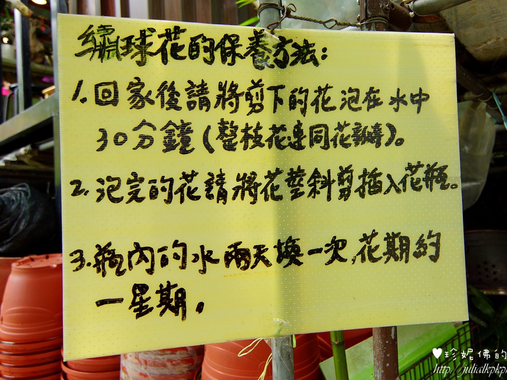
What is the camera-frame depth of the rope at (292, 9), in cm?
70.2
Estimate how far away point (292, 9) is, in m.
0.680
